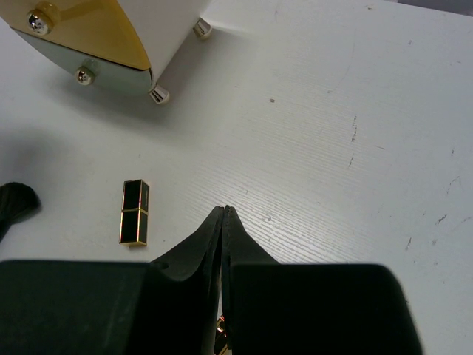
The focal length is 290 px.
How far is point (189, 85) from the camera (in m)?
0.408
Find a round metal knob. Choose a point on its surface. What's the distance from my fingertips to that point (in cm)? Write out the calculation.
Where the fingertips would meet: at (224, 214), depth ≈ 14.9 cm
Round metal knob: at (40, 24), depth ≈ 29.3 cm
Forward = object depth - fingertip depth = 29.3 - 14.9 = 14.4 cm
Right of the fingertips ≈ -19.5 cm
Down from the fingertips ≈ -17.8 cm
Straight-line distance = sqrt(forward^2 + right^2 + down^2) = sqrt(14.4^2 + (-19.5)^2 + (-17.8)^2) = 30.1 cm
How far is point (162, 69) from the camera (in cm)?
34.7
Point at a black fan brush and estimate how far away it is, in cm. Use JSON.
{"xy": [18, 199], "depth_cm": 36.4}
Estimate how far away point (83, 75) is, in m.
0.359
